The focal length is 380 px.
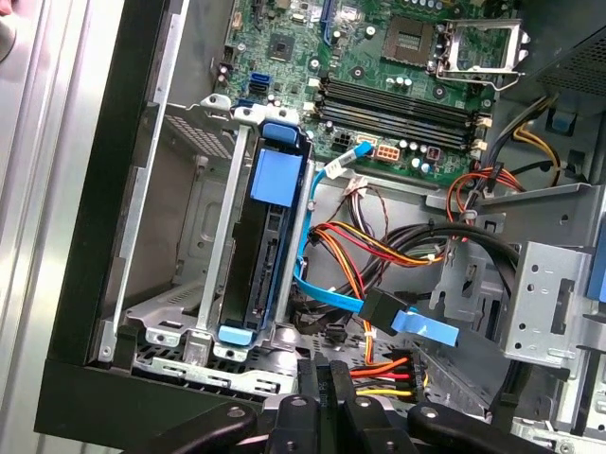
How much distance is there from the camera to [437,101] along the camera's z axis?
0.335 meters

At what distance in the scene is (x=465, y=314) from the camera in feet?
0.956

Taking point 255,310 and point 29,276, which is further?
point 29,276

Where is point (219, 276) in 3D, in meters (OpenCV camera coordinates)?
(-0.044, 0.024, 0.197)

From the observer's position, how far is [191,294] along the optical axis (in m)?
0.276

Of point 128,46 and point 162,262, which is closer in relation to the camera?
point 128,46

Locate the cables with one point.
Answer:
[398, 246]

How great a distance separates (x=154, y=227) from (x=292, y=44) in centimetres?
20.0

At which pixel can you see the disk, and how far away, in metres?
(266,256), 0.196 metres

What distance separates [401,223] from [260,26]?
0.709ft

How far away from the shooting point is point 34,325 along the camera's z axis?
1.133 ft

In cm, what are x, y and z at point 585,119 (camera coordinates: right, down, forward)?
(26.4, -10.5, 34.5)

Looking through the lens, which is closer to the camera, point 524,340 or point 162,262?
point 524,340

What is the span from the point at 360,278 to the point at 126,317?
15.7 cm

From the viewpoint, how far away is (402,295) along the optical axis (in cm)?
34.4

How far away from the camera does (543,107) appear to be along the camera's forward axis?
1.051 ft

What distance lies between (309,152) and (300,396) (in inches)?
5.06

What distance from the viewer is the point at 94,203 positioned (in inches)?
6.81

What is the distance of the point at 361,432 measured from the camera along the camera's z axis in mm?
92
